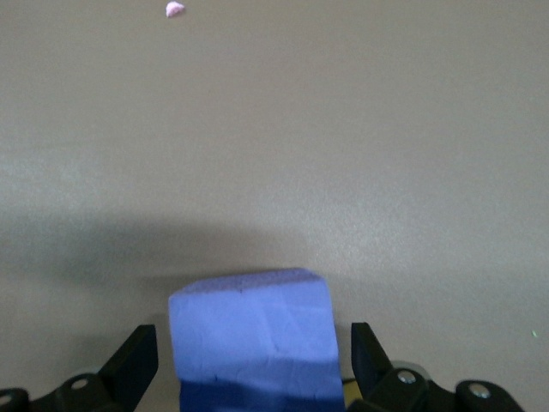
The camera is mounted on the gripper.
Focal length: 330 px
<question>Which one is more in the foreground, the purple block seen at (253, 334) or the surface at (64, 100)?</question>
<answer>the purple block seen at (253, 334)</answer>
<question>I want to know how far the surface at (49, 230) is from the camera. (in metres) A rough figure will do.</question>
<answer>approximately 0.17 metres</answer>
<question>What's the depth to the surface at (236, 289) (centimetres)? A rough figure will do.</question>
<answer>approximately 11 centimetres</answer>
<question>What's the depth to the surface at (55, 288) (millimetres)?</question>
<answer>approximately 169 millimetres</answer>
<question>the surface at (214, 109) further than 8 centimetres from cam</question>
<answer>yes</answer>
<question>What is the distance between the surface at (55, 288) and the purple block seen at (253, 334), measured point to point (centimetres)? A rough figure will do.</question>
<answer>approximately 12 centimetres</answer>
